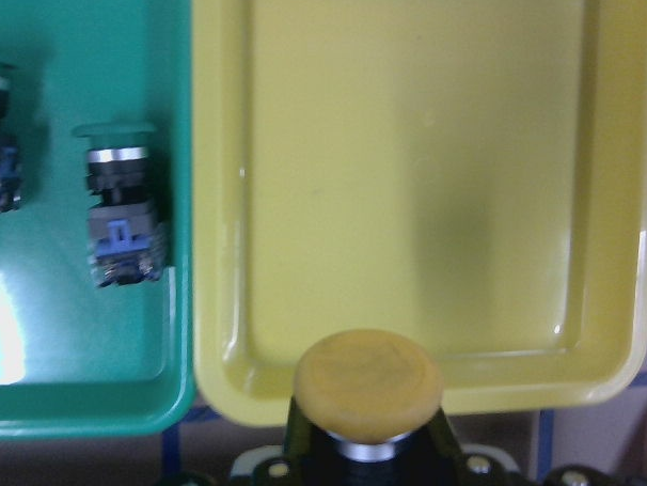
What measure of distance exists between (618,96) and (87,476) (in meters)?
0.38

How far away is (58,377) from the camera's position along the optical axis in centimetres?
27.5

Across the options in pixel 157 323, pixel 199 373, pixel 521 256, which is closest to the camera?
pixel 199 373

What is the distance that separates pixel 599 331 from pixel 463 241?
103 millimetres

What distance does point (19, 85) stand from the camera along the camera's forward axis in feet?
0.85

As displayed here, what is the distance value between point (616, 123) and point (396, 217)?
0.14 metres

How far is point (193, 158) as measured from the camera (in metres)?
0.25

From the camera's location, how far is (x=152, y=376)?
0.28 m

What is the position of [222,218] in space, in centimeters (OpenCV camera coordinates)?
(-5.1, -1.2, 25.2)

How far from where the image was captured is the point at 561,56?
0.960 ft

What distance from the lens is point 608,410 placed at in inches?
12.78

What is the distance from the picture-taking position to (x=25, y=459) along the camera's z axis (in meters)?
0.28

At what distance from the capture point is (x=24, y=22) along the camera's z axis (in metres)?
0.26

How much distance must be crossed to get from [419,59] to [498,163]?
77 mm

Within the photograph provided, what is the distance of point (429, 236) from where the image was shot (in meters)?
0.29

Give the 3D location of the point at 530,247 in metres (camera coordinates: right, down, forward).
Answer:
(0.127, 0.003, 0.302)

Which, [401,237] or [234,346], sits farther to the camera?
[401,237]

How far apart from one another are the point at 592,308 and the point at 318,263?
174 mm

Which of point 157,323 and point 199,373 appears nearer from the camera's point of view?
point 199,373

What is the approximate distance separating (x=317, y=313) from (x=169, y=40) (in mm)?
171

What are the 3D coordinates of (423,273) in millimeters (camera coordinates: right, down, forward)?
(60, 19, 296)

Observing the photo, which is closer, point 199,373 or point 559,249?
point 199,373

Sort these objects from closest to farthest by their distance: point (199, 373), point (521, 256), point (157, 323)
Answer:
point (199, 373), point (157, 323), point (521, 256)
